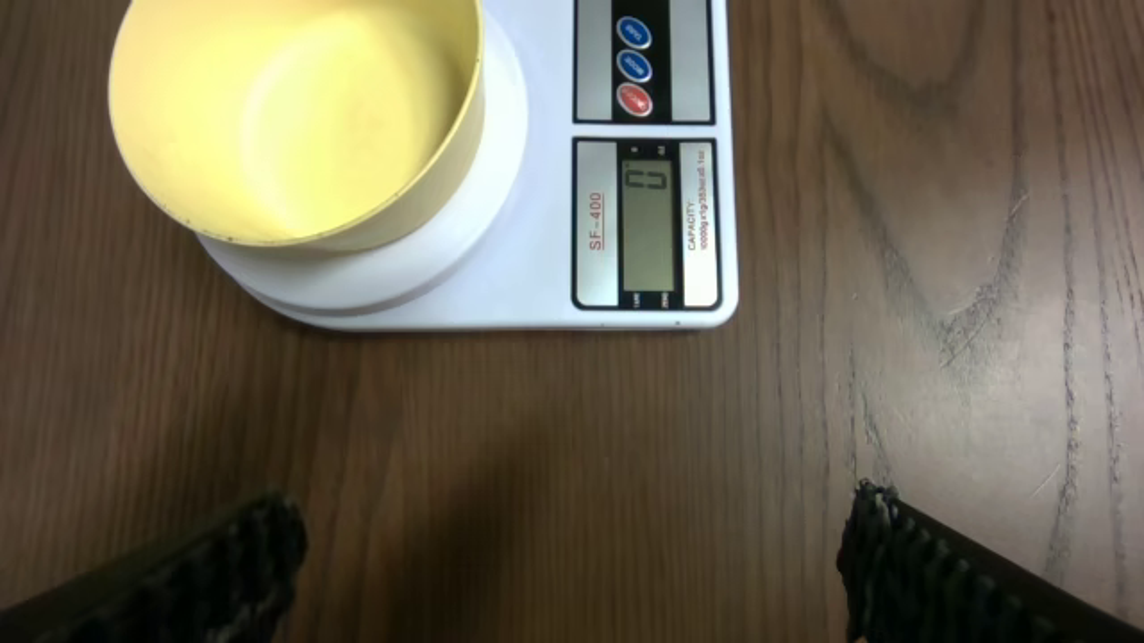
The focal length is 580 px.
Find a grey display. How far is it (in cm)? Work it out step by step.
Pixel: (653, 213)
Endpoints: (647, 159), (647, 292)
Size in the image = 292 - 159 = 133 px
Actual size ≈ 5.2 cm
Distance = focal length · actual size / size in the image = 580 · 5.2 / 133 = 22.7 cm
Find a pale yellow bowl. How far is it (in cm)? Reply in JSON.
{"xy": [438, 161], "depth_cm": 16.5}
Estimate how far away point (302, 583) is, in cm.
22.7
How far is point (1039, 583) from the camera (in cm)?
6.5
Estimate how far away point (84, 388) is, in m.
0.255
